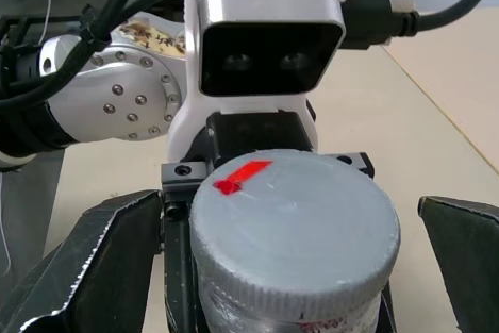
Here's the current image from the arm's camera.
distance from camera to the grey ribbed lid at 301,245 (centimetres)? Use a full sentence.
The grey ribbed lid at 301,245 has a depth from the camera of 8.4 centimetres.
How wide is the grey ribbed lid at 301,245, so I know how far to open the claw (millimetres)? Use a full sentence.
A grasp on the grey ribbed lid at 301,245 requires a jaw opening of about 44 millimetres.
